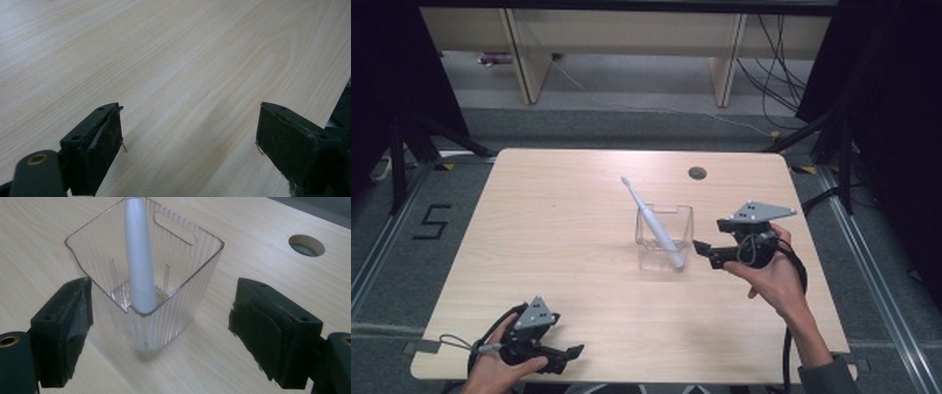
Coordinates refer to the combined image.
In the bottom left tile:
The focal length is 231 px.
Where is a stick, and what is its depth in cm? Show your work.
Location: (139, 255)
Edges: (126, 232), (149, 230)
Size in pixels = sqrt((149 - 126)**2 + (232 - 230)**2) = 23 px
True size ~ 2.2 cm
Distance = focal length * true size / size in pixels = 231 * 2.2 / 23 = 22.1 cm
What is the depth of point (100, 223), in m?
0.223
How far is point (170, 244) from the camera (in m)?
0.233
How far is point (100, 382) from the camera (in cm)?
22.7
